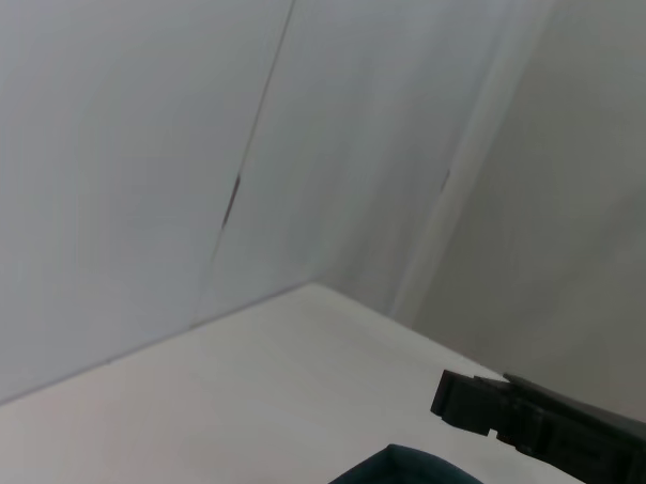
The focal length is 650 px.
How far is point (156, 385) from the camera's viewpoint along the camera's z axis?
468 mm

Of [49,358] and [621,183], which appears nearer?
[49,358]

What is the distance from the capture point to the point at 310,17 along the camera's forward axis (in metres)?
0.52

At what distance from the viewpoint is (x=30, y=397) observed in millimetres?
407

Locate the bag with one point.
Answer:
[412,480]

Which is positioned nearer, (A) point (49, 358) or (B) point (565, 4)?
(A) point (49, 358)

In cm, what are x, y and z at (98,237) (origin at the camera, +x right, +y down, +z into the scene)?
(-13.9, -0.3, 40.5)

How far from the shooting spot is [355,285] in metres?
0.99

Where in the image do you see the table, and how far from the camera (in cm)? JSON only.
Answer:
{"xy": [252, 395], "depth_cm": 50.2}

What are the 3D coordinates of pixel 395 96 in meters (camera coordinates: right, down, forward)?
(0.085, -0.171, 0.770)

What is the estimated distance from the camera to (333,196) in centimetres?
73.3

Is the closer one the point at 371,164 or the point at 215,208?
the point at 215,208

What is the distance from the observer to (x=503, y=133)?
152.6 centimetres

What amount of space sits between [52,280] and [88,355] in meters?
0.08

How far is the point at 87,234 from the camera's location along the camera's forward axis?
0.39 meters

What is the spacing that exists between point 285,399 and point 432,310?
1.16 metres

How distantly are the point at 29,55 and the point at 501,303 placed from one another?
4.608ft

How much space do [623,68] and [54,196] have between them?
137.3 cm

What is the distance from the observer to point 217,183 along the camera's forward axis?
1.641ft
